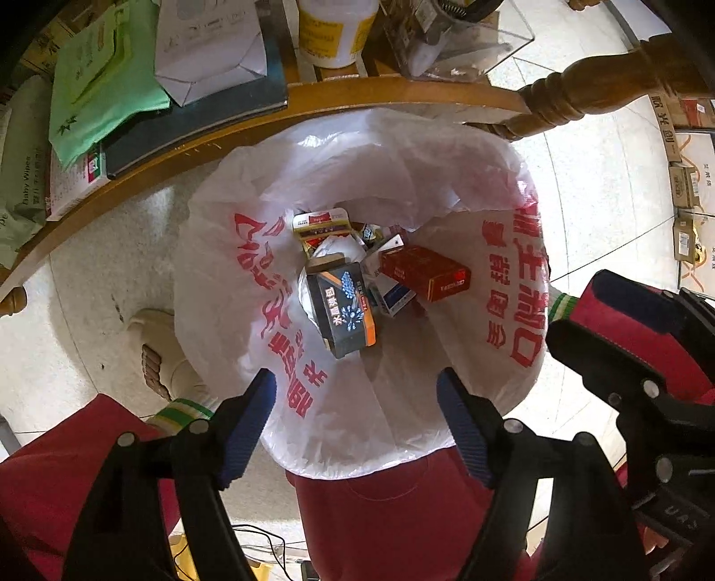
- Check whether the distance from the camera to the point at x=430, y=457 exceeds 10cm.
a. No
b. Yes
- b
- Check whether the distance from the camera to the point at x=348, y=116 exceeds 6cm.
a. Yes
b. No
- a
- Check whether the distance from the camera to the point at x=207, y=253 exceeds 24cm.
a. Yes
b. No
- b
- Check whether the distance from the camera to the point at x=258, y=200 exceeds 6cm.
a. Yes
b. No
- a
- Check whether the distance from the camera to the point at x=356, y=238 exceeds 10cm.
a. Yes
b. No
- a
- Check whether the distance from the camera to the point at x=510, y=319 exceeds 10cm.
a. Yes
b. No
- a
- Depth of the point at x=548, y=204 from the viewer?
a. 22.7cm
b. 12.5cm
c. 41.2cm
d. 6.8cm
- c
